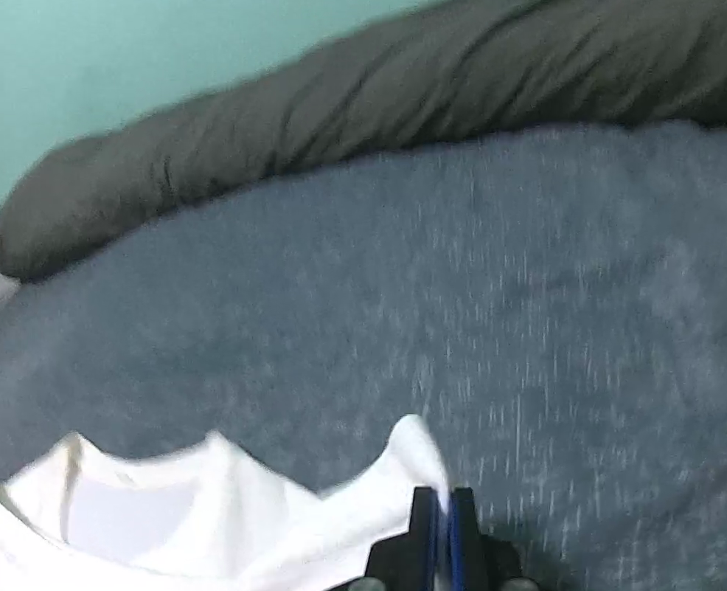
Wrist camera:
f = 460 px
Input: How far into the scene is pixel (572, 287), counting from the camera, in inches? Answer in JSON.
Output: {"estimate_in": 11.5}
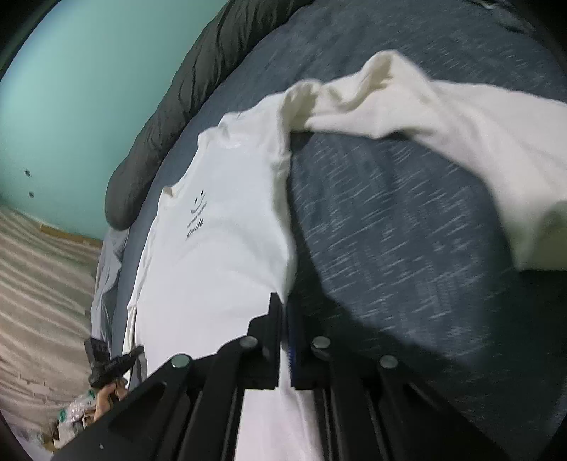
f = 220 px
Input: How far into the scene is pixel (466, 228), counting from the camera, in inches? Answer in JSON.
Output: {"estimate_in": 3.2}
